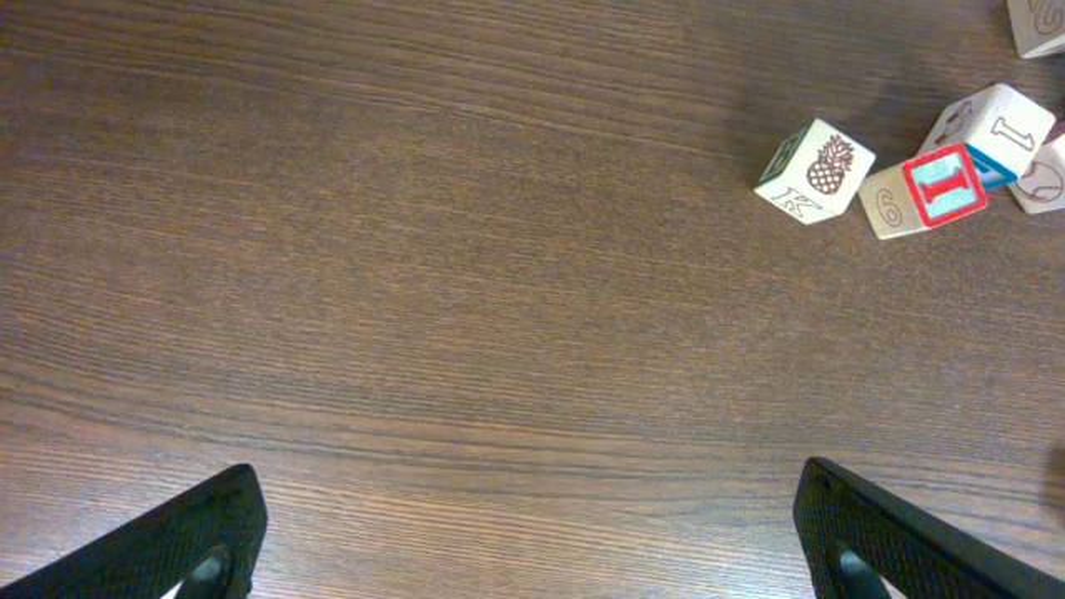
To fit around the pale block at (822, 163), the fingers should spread 3.7 cm.
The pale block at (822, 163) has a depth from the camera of 22.4 cm.
